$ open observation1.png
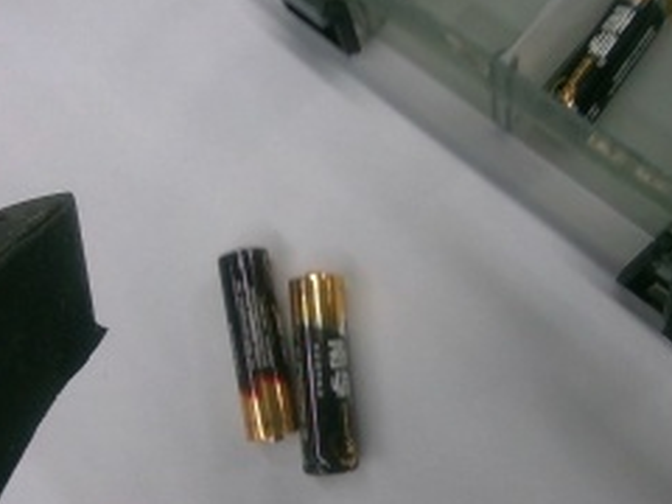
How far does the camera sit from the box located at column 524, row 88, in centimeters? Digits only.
12.2
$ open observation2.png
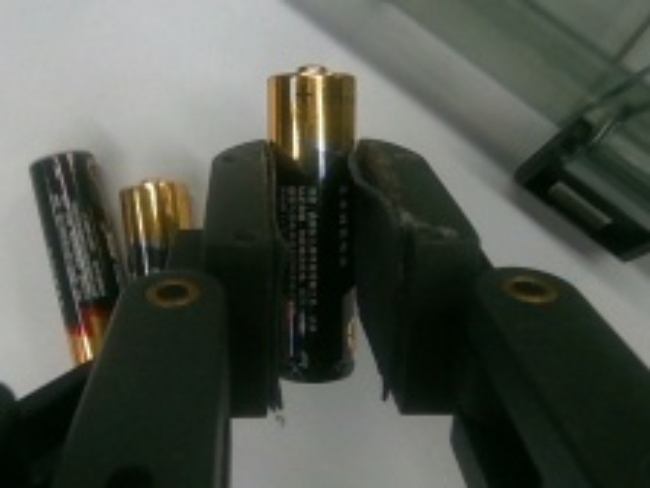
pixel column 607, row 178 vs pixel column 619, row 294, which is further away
pixel column 619, row 294
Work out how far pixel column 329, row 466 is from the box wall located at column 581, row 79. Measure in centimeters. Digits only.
9.0
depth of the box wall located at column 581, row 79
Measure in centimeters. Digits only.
9.9
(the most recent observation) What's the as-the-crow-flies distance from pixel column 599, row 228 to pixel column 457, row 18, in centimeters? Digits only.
4.9
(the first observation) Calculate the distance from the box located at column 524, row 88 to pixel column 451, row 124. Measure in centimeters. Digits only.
4.3
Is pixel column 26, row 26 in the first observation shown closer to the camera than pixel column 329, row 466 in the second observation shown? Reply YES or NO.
NO
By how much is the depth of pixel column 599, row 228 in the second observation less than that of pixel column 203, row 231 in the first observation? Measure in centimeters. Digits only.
5.1
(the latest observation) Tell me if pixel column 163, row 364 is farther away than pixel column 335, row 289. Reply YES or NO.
NO
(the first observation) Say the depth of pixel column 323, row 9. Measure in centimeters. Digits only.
14.9
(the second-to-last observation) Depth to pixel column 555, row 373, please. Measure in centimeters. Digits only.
15.0
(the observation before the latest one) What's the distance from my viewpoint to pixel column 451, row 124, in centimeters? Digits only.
16.4
